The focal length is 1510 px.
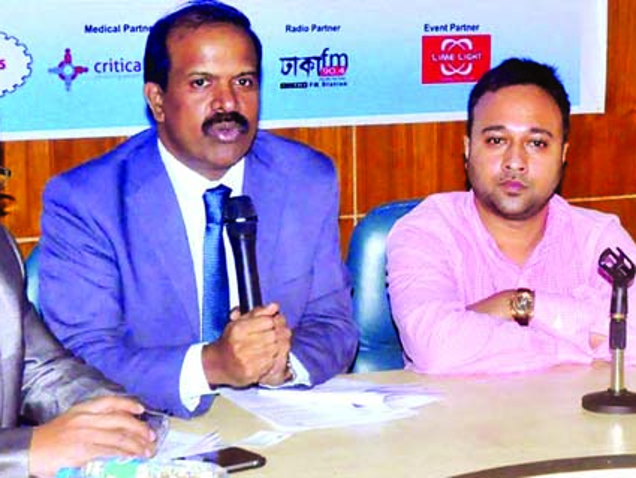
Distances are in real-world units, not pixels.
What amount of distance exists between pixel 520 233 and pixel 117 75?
140cm

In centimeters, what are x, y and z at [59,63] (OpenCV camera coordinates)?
(-74, -50, 440)

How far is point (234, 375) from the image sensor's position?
312 cm

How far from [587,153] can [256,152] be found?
6.61 ft

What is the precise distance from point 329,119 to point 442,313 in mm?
1567

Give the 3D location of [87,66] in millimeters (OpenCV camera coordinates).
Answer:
(-667, -500, 4442)

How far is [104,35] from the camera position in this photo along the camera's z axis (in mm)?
4451

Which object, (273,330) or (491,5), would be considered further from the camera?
(491,5)

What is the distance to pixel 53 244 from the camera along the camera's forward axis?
348 centimetres

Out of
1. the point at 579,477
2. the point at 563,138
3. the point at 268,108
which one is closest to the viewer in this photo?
the point at 579,477

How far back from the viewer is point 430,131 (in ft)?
16.6

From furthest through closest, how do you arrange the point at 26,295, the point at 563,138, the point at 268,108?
the point at 268,108
the point at 563,138
the point at 26,295

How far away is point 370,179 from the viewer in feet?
16.4

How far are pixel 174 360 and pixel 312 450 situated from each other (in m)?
0.54

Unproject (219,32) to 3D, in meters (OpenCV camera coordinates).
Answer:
(-0.23, -0.48, 3.52)

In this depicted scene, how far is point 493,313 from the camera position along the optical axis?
3.49m

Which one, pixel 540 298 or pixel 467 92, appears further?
pixel 467 92

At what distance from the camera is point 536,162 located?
3659mm

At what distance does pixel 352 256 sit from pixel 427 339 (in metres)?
0.49

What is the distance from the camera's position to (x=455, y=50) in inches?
197

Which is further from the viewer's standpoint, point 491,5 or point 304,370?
point 491,5

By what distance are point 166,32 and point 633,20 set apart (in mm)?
2320

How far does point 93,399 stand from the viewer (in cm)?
294
